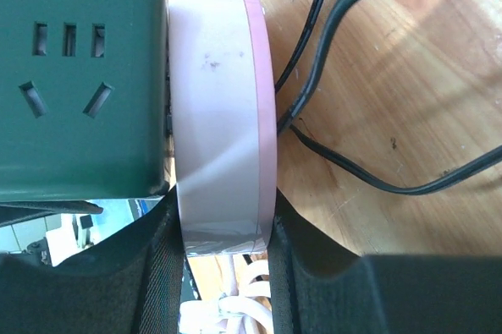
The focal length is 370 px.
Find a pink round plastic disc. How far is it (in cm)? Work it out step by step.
Pixel: (222, 112)
Edges: (171, 123), (275, 118)
Size in the image = sqrt((275 - 171)^2 + (123 - 118)^2) = 104 px
Physical size: about 2.6 cm
Depth = focal length * physical size / size in the image = 370 * 2.6 / 104 = 9.2 cm
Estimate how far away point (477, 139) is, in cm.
9.4
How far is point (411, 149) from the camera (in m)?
0.110
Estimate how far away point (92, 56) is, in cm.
8.3
